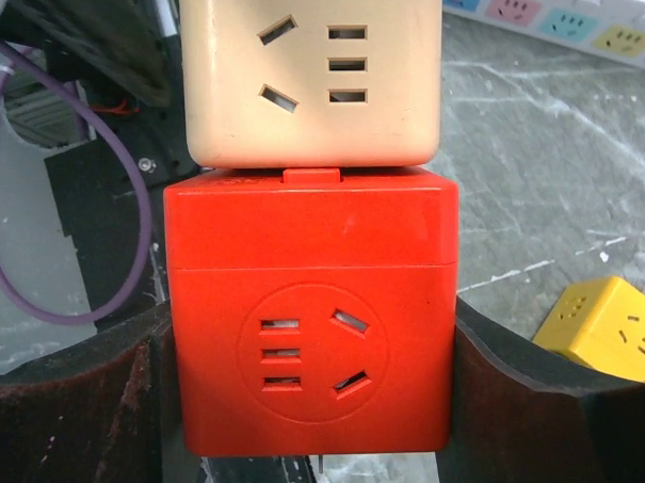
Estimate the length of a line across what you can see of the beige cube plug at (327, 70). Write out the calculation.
True size ≈ 5.5 cm
Opposite edges: (183, 70), (440, 70)
Size in the image = 440 − 183 = 257 px
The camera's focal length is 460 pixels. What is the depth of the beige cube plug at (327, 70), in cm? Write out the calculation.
Depth = focal length × true size ÷ size in the image = 460 × 5.5 ÷ 257 = 9.8 cm
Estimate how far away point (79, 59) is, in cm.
28.1
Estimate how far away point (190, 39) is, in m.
0.097
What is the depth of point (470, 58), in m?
0.367
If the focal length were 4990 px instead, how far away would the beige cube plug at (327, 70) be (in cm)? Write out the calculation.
Depth = focal length × true size ÷ size in the image = 4990 × 5.5 ÷ 257 = 106.8 cm
